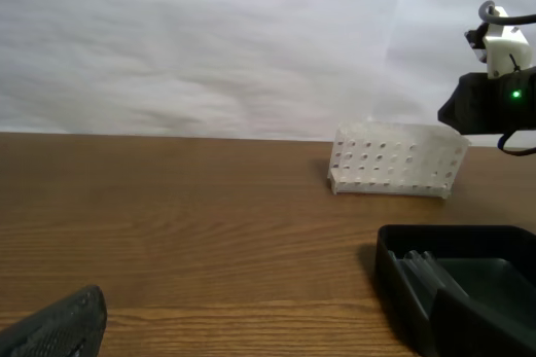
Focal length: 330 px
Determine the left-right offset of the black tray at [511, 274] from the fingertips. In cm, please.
26.7 right
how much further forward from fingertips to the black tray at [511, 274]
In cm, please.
22.1
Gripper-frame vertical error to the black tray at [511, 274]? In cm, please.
17.8 down
